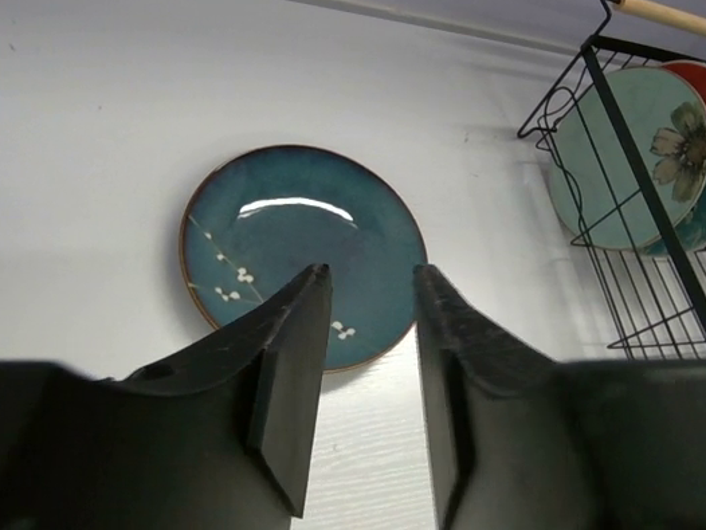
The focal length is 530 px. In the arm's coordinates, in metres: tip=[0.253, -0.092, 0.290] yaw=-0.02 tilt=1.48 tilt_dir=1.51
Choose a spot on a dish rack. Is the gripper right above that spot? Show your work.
Dish rack: pixel (699, 301)
Going straight down, the gripper lands at: (234, 443)
Offset right in the image ~ 0.322 m
Offset up in the image ~ 0.098 m
Image right, in the arm's axes = (cos(yaw), sin(yaw)) = (cos(-0.02), sin(-0.02)) = (1.000, -0.020)
Image up, in the arm's axes = (-sin(yaw), cos(yaw)) = (0.020, 1.000)
Move = offset right * image right + offset up * image up = 0.322 * (1.000, -0.020) + 0.098 * (0.020, 1.000) = (0.324, 0.092) m
Target = tip + move = (0.253, -0.092) + (0.324, 0.092) = (0.577, 0.000) m
Distance to move = sqrt(0.324**2 + 0.092**2) = 0.337 m
Lined up (within 0.02 m)? 0.337 >= 0.02, so no
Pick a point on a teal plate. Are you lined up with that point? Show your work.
Teal plate: pixel (282, 208)
Going straight down, the gripper lands at: (234, 443)
Offset right in the image ~ 0.012 m
Offset up in the image ~ 0.194 m
Image right, in the arm's axes = (cos(yaw), sin(yaw)) = (cos(-0.02), sin(-0.02)) = (1.000, -0.020)
Image up, in the arm's axes = (-sin(yaw), cos(yaw)) = (0.020, 1.000)
Move = offset right * image right + offset up * image up = 0.012 * (1.000, -0.020) + 0.194 * (0.020, 1.000) = (0.016, 0.194) m
Target = tip + move = (0.253, -0.092) + (0.016, 0.194) = (0.269, 0.102) m
Distance to move = sqrt(0.016**2 + 0.194**2) = 0.195 m
Lined up (within 0.02 m)? 0.195 >= 0.02, so no
